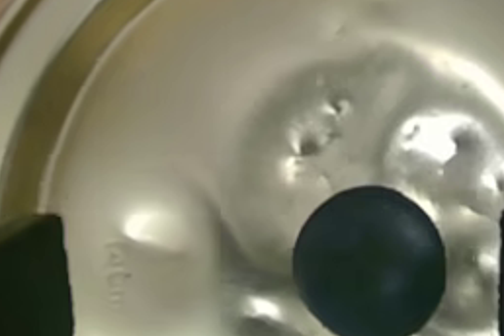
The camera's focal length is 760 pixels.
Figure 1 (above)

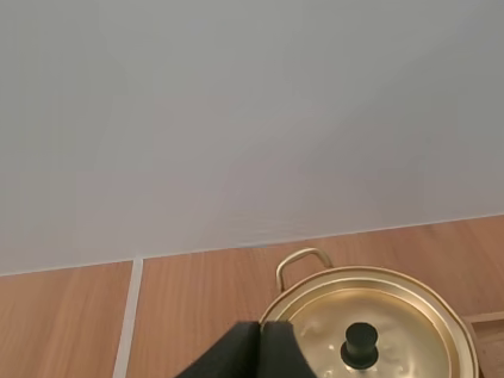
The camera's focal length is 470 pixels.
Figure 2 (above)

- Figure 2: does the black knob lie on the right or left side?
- Right
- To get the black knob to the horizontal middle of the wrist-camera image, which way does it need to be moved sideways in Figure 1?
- Left
